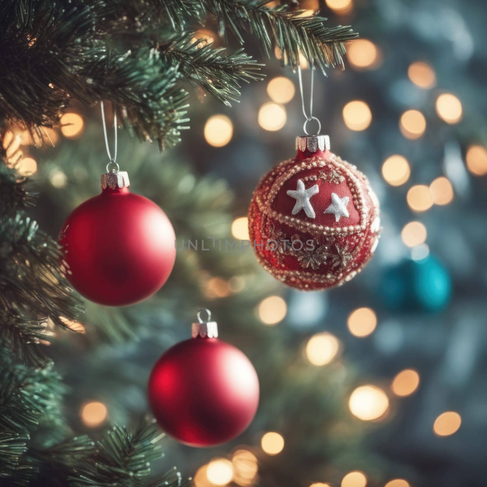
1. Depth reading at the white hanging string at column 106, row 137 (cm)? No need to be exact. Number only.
39
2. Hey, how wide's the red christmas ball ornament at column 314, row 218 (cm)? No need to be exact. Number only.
7
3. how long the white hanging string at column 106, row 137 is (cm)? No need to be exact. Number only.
4
